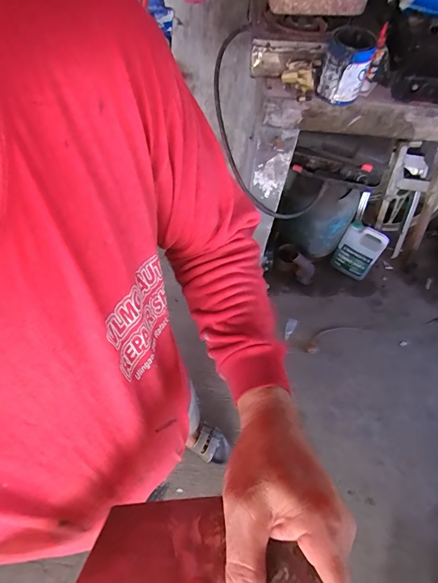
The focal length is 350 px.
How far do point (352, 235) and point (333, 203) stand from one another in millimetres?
175

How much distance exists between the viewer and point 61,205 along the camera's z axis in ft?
0.65

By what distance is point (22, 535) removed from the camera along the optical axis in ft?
0.87

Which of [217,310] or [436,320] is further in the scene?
[436,320]

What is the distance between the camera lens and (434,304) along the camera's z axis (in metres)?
1.66

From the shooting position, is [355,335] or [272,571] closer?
[272,571]

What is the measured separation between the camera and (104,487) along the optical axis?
300mm

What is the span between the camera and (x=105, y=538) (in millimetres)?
281

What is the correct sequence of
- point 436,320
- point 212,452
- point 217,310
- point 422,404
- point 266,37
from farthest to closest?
1. point 436,320
2. point 422,404
3. point 212,452
4. point 266,37
5. point 217,310

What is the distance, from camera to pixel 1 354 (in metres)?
0.20

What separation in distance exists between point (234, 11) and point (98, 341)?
53.49 inches

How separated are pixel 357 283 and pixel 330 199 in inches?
17.52

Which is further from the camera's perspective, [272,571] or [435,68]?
[435,68]

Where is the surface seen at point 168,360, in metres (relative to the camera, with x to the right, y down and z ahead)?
(-0.048, 0.066, 0.336)

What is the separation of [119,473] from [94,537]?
73 millimetres

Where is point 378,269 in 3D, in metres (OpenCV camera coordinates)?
(0.794, -0.108, 1.750)

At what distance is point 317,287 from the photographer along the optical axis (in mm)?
1803

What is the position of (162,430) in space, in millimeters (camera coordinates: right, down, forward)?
(-57, 141, 354)

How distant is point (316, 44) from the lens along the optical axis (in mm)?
825

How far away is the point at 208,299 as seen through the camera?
1.162 feet

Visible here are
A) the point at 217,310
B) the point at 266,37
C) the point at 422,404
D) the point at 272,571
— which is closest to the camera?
the point at 272,571

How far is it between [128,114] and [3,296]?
0.420 ft

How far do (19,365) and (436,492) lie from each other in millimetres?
1588
